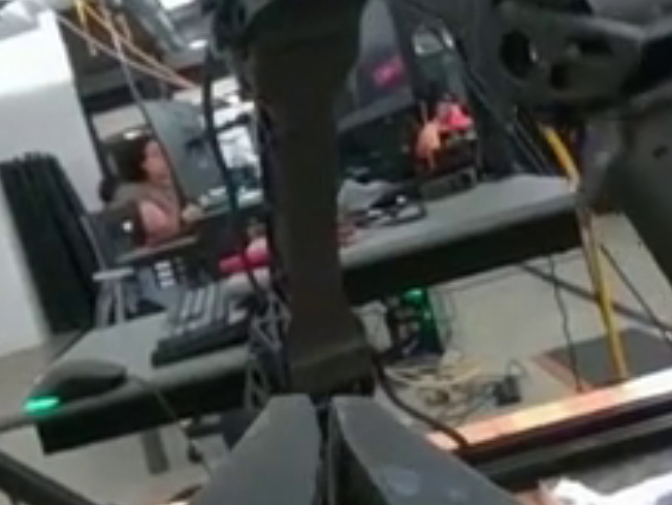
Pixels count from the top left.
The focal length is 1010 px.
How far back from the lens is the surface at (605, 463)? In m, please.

0.724 metres.

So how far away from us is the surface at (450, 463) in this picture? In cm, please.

8.5 centimetres.

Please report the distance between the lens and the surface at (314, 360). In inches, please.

27.2 inches.

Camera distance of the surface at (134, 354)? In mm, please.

1296 millimetres.

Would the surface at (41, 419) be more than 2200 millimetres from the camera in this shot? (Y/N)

N.

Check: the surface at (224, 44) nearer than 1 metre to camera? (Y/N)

Y.

